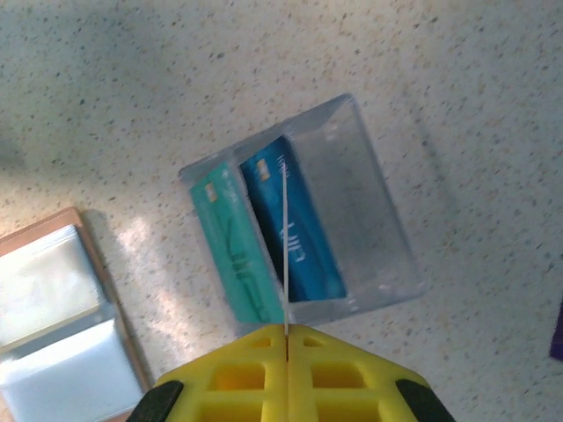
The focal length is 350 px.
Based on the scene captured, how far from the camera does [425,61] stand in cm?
22.0

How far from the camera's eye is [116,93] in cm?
24.2

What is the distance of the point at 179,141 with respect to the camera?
237 mm

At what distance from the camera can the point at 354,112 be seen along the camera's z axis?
225 mm

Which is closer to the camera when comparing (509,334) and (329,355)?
(329,355)

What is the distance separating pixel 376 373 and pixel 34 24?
12.55 inches

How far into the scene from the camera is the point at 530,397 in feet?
0.702

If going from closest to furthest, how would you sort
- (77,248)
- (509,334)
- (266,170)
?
1. (266,170)
2. (509,334)
3. (77,248)

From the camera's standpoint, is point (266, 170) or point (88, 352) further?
point (88, 352)

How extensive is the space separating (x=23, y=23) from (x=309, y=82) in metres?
0.214

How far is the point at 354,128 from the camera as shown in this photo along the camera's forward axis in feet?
0.737

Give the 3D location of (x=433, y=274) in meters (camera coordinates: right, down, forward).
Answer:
(0.097, 0.039, 0.220)

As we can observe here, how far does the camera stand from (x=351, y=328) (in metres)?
0.226

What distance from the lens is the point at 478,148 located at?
0.711 feet

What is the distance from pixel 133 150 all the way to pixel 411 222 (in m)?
0.195

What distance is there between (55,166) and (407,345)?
27.4cm

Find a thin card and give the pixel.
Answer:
(286,246)

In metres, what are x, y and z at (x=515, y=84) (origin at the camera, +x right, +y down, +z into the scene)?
(0.147, -0.082, 0.214)
